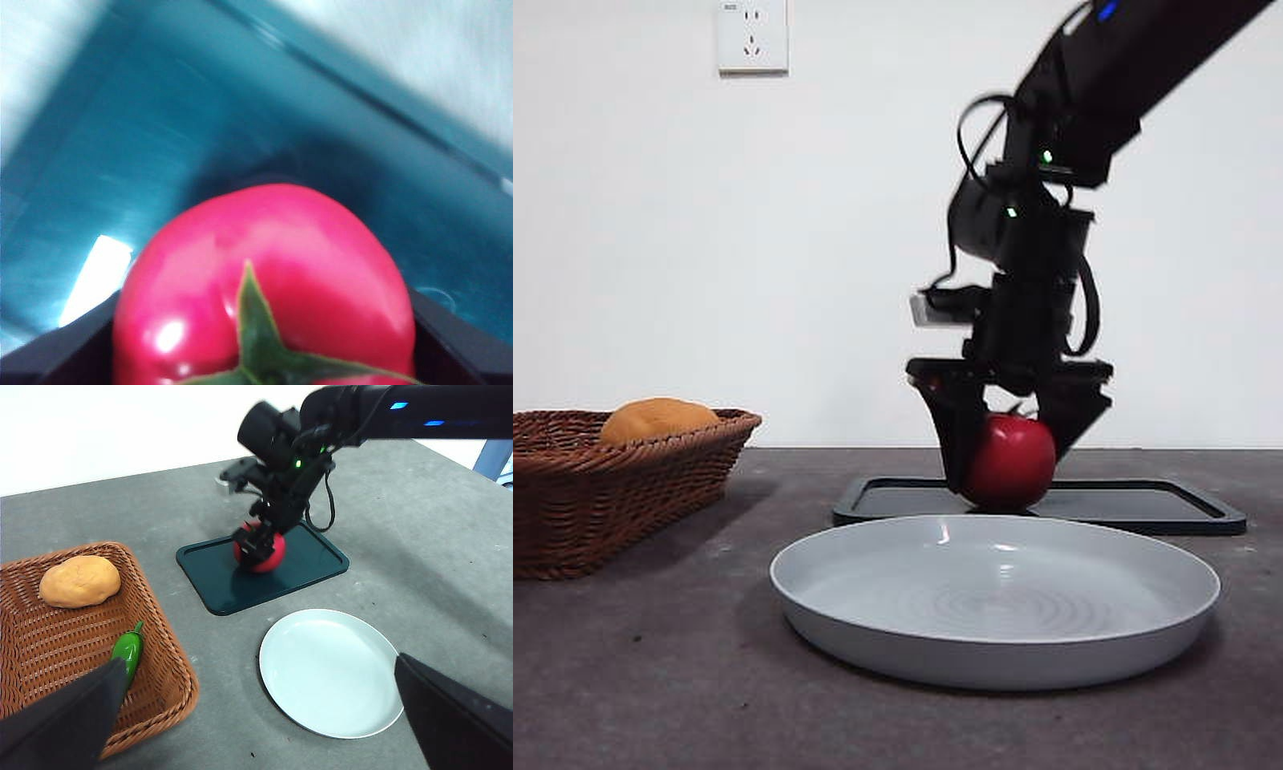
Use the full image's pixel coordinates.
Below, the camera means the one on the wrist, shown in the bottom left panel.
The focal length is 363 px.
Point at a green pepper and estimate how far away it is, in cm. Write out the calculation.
Position in the image: (126, 651)
Endpoints: (112, 649), (139, 657)
Span in the image = √((139 - 112)² + (657 - 649)²) = 28 px
True span ≈ 3.1 cm
Distance from the camera = focal length × true span / span in the image = 363 × 3.1 / 28 = 40.2 cm
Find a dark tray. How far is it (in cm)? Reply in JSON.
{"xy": [232, 589], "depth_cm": 55.8}
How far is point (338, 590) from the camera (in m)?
0.587
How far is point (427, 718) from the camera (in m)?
0.101
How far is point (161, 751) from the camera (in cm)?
38.0
